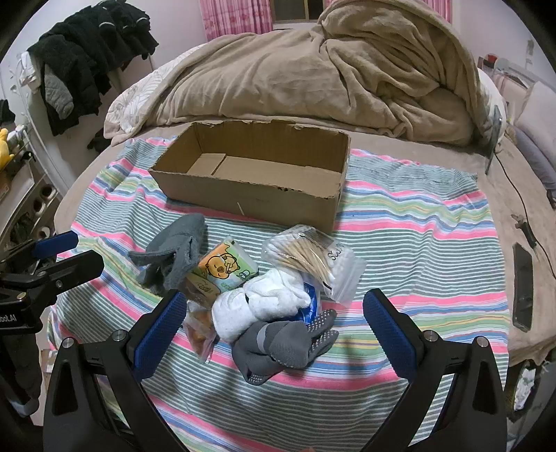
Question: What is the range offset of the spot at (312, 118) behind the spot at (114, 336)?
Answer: 15.8 in.

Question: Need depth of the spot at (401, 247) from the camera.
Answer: 8.3 in.

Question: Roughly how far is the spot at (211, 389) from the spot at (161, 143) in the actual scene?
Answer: 18.8 in.

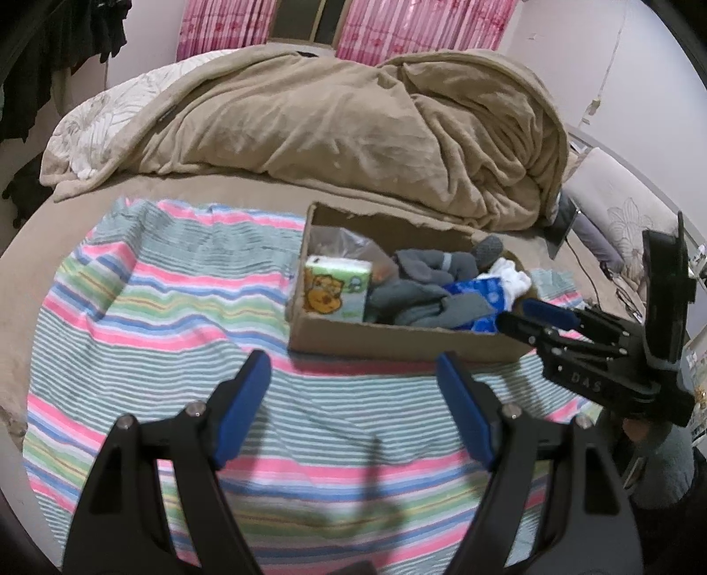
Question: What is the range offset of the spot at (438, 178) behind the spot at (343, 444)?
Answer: 11.2 in.

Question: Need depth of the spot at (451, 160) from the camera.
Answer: 17.7 in.

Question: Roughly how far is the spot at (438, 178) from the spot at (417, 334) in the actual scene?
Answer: 14.7 in.

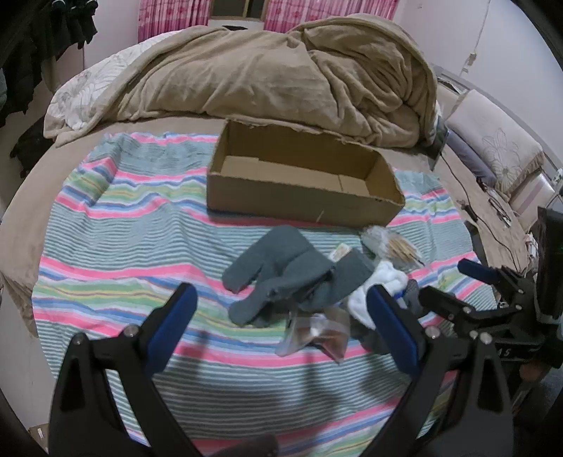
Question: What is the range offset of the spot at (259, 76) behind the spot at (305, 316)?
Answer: 8.8 in.

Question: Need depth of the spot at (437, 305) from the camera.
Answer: 5.1 in.

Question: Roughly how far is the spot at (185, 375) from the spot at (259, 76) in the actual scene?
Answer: 21.8 in.

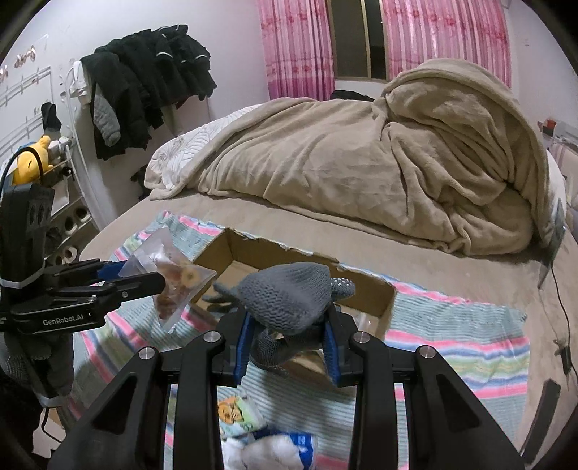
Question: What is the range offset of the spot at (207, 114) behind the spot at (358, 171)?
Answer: 53.1 in.

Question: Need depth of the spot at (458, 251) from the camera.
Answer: 14.8 in.

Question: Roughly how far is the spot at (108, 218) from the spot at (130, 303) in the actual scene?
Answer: 61.8 in.

